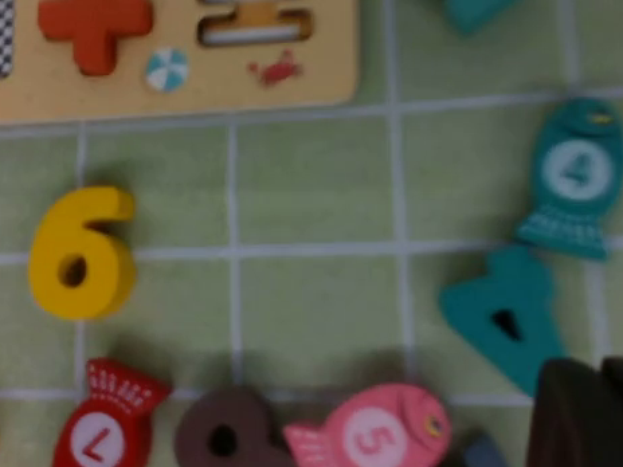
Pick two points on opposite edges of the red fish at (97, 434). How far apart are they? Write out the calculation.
Real span ≈ 2.5 cm
Endpoints: (66, 423), (149, 455)
Apparent span = √((149 − 66)² + (455 − 423)²) = 89 px
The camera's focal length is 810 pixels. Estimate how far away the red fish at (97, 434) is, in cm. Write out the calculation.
Distance = focal length × real span ÷ apparent span = 810 × 2.5 ÷ 89 = 22.8 cm
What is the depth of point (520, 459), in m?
0.216
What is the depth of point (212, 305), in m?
0.242
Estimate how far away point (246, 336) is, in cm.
23.9
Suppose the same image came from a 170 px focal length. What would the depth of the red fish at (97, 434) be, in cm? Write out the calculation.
Distance = focal length × real span ÷ apparent span = 170 × 2.5 ÷ 89 = 4.8 cm
